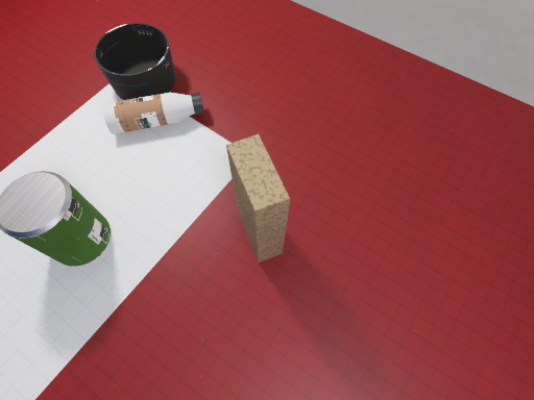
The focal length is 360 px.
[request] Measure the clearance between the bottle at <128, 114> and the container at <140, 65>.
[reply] around 0.013 m
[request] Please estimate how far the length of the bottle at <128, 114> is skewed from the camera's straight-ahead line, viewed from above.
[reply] around 76 deg
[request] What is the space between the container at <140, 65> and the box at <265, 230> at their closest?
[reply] around 0.227 m
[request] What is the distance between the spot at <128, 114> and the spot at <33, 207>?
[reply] around 0.192 m
